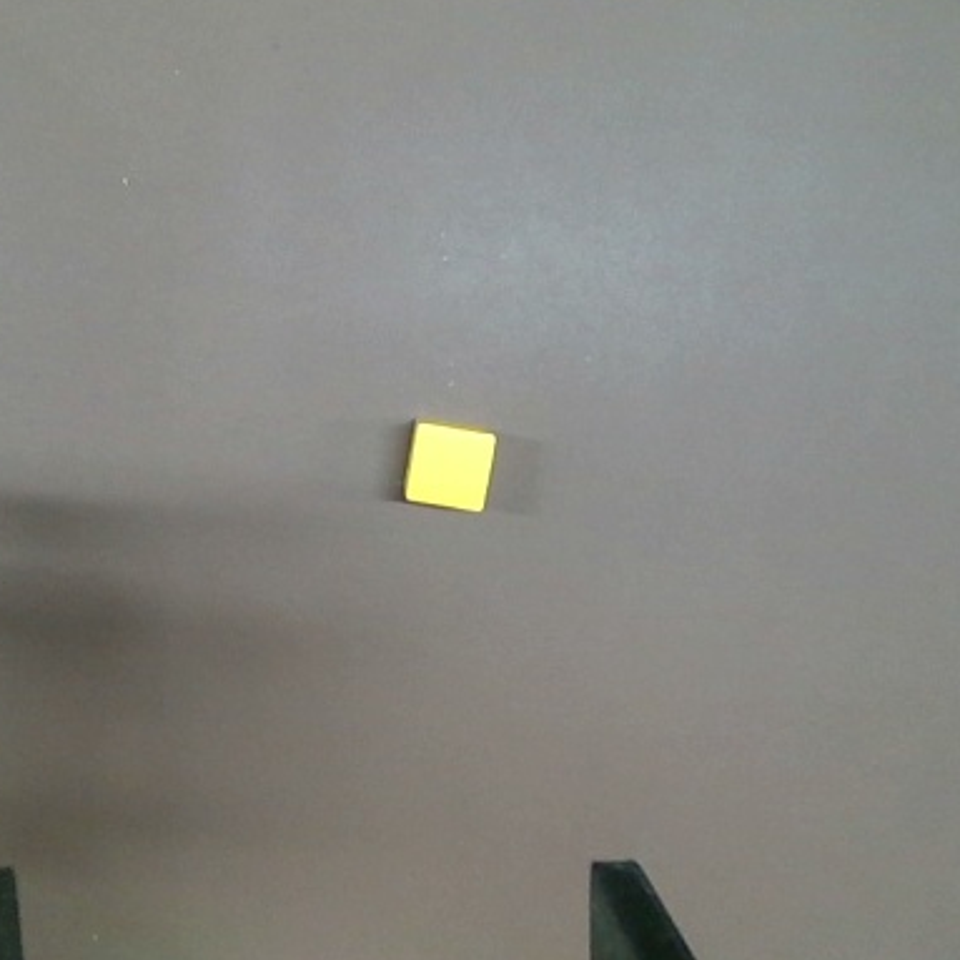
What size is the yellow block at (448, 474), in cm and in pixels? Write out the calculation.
Physical size ≈ 5.2 cm
Endpoints: (443, 507), (457, 426)
Size in the image = sqrt((457 - 443)^2 + (507 - 426)^2) = 82 px
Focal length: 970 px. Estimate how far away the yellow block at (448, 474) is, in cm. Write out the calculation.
Distance = focal length * physical size / size in the image = 970 * 5.2 / 82 = 61.5 cm
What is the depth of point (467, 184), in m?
0.628
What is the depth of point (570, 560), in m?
0.670
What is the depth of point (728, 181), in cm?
62.2
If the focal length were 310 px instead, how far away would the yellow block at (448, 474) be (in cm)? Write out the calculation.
Distance = focal length * physical size / size in the image = 310 * 5.2 / 82 = 19.7 cm
